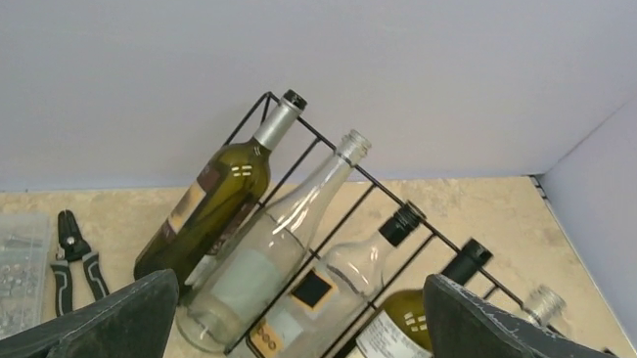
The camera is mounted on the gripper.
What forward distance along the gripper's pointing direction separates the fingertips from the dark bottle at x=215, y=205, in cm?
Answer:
Approx. 23.9 cm.
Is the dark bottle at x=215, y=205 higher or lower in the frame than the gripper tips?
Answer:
The dark bottle at x=215, y=205 is higher in the frame.
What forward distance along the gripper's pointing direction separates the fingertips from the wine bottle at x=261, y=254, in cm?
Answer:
Approx. 19.8 cm.
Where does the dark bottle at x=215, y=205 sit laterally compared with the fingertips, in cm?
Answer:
I'd say 11.0 cm to the left.
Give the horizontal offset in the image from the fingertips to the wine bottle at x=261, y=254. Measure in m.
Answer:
Something like 0.058 m to the left.
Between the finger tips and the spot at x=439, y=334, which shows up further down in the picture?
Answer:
In the picture, the spot at x=439, y=334 appears further down.
